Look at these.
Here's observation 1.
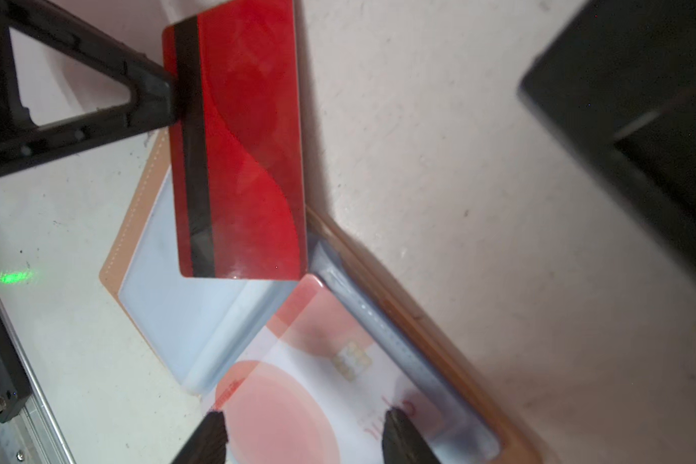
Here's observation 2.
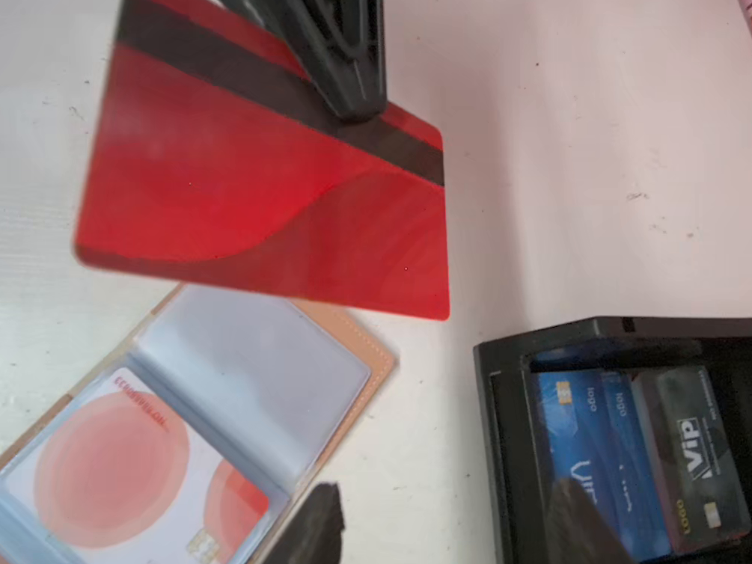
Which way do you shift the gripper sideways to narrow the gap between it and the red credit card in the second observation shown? left
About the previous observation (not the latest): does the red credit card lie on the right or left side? left
